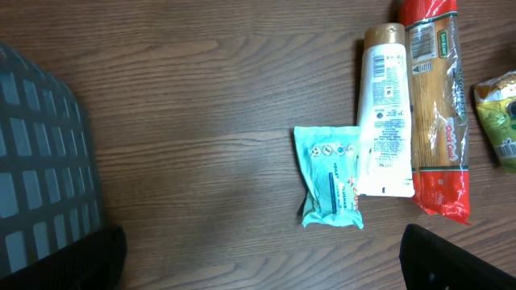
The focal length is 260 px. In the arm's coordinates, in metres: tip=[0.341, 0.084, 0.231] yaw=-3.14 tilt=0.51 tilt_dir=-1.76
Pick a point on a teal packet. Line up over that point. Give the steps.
Teal packet: at (326, 144)
Where the gripper would land: (237, 180)
Error right in the image ≈ 0.110 m
Error up in the image ≈ 0.047 m
Image right, in the arm's axes = (cos(yaw), sin(yaw)) = (cos(-3.14), sin(-3.14)) = (-1.000, -0.002)
Image up, in the arm's axes = (-sin(yaw), cos(yaw)) = (0.002, -1.000)
Move = error right × image right + error up × image up = 0.110 × (-1.000, -0.002) + 0.047 × (0.002, -1.000) = (-0.110, -0.047) m
New position = tip + move = (0.341, 0.084) + (-0.110, -0.047) = (0.231, 0.037) m
Length of the move = √((-0.110)² + (-0.047)²) = 0.120 m
Lined up before the move (within 0.02 m)? 0.120 ≥ 0.02, so no
